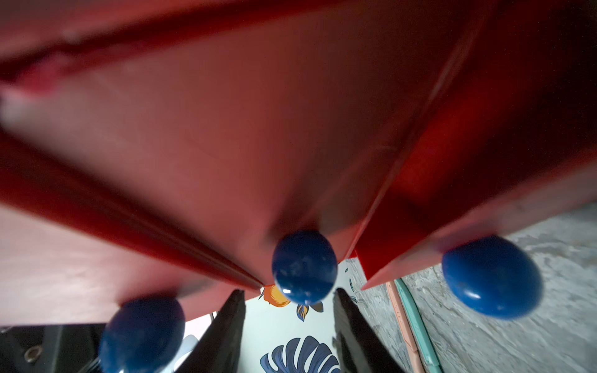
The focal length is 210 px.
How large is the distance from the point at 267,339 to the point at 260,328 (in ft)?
0.117

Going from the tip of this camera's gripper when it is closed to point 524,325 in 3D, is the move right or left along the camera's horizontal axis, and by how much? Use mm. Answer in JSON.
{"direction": "right", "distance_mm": 133}

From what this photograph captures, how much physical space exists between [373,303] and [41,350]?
434 millimetres

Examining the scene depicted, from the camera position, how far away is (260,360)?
1.931ft

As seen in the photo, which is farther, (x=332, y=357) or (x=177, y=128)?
(x=332, y=357)

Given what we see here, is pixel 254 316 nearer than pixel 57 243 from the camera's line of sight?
No

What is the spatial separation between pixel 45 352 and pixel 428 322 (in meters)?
0.320

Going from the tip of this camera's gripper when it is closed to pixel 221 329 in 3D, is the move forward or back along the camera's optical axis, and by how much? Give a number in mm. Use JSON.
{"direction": "back", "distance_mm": 26}

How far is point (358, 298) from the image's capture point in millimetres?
523

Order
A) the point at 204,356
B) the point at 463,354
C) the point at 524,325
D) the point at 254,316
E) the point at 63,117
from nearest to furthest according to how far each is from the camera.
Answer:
the point at 63,117 → the point at 204,356 → the point at 524,325 → the point at 463,354 → the point at 254,316

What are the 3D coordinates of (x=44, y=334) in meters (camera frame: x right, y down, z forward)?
(-0.163, 0.095, 0.139)

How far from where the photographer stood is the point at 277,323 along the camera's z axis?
23.44 inches

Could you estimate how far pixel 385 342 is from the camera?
39.5 centimetres

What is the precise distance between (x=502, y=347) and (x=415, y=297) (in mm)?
98

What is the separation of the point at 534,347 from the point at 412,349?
0.185m

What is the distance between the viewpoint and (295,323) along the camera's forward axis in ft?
1.960

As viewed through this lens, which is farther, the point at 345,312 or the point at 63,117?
the point at 345,312

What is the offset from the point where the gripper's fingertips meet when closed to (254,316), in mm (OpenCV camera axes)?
(-100, 305, 498)

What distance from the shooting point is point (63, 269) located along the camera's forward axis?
0.176 feet

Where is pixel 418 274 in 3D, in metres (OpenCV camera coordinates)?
(0.133, 0.089, 0.215)

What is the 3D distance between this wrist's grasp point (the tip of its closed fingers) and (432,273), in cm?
16.4

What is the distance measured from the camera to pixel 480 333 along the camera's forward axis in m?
0.153

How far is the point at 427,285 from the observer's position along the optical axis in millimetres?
204

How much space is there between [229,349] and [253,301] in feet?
1.951

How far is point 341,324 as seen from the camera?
8.6cm

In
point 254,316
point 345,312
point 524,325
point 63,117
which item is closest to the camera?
point 63,117

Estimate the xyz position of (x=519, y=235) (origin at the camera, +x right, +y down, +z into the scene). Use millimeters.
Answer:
(121, 26, 110)
